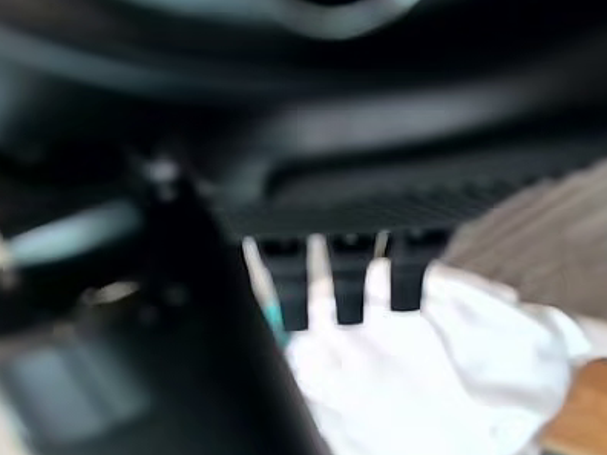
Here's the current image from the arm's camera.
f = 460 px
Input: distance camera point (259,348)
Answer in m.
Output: Looks like 0.067 meters.
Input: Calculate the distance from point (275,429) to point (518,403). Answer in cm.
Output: approx 46.3 centimeters
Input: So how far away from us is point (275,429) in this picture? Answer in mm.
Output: I'd estimate 66 millimeters.
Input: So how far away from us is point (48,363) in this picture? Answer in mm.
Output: Roughly 54 millimeters.
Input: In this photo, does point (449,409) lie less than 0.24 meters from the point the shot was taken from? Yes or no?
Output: No.
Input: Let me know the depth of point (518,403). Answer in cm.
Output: 43.9 centimeters from the camera.
